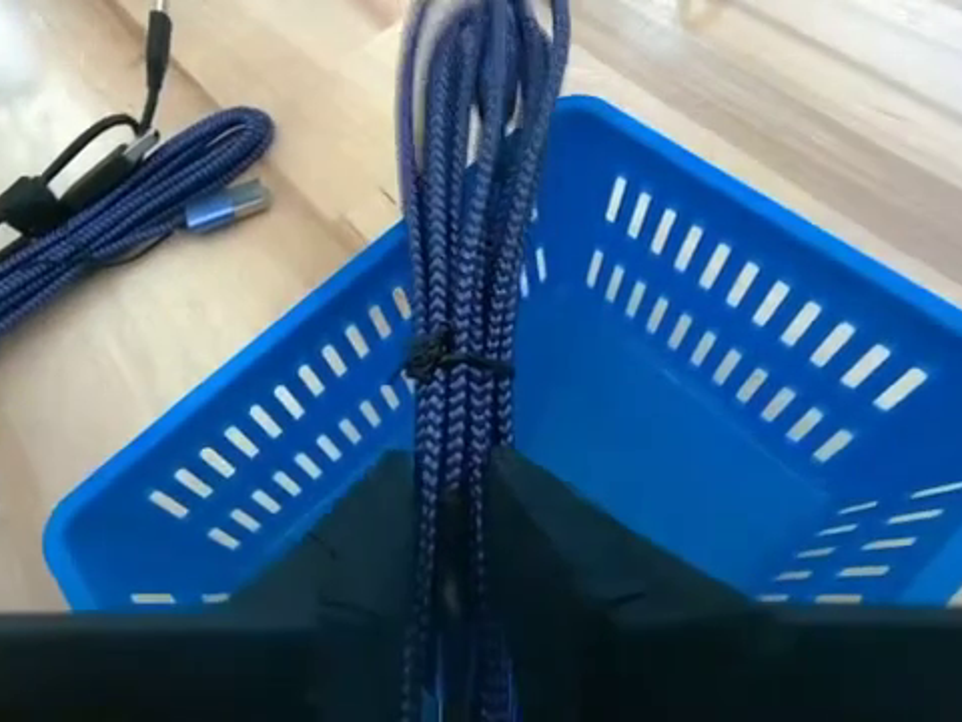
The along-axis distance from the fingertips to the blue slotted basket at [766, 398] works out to 4.6 centimetres.
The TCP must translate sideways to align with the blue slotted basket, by 7.9 centimetres right.
